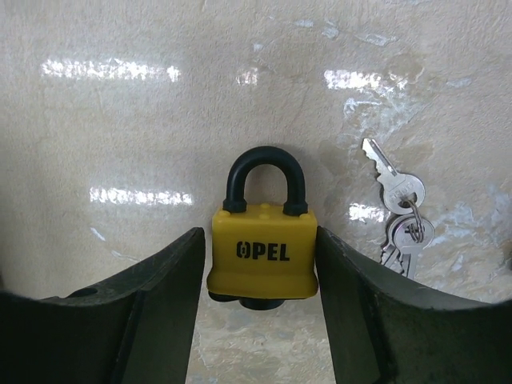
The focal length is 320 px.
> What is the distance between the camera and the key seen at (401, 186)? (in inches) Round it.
6
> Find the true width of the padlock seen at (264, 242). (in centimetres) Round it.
4
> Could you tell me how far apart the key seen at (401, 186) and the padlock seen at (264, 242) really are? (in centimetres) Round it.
7
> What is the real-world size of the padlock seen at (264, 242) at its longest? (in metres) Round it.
0.07
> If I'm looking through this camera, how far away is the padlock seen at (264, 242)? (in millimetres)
128
